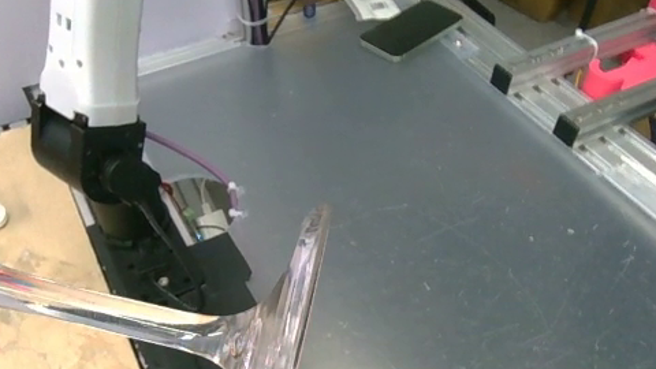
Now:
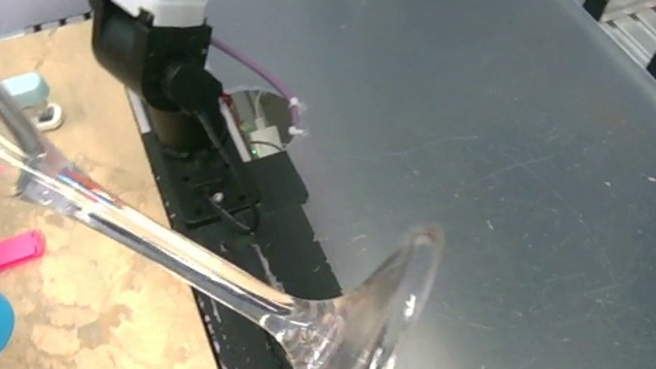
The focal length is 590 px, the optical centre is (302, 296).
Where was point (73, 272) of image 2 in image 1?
[21, 367]
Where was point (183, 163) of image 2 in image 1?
[128, 251]
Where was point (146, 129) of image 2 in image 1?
[91, 222]
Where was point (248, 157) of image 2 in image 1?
[191, 241]
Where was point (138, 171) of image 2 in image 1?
[84, 263]
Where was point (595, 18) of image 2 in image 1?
[502, 92]
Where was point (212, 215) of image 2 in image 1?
[159, 299]
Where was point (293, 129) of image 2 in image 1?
[232, 211]
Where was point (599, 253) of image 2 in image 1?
[530, 303]
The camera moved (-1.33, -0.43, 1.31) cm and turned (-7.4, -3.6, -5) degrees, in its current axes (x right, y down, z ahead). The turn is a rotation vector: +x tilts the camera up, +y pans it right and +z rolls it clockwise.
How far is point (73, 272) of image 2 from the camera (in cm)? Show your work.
Same point in image 1: (21, 367)
Lens distortion: small
With the camera's turn undone = (21, 367) rotated by (7.4, 3.6, 5) degrees = (65, 267)
Disparity in x = 65 − 73 = -8 px, too small to triangulate
Depth by eye ≈ 49.9 cm
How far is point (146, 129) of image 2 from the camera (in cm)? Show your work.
Same point in image 1: (91, 222)
Lens distortion: small
With the camera's turn undone = (91, 222) rotated by (7.4, 3.6, 5) degrees = (138, 128)
Disparity in x = 138 − 146 = -8 px, too small to triangulate
Depth by eye ≈ 57.8 cm
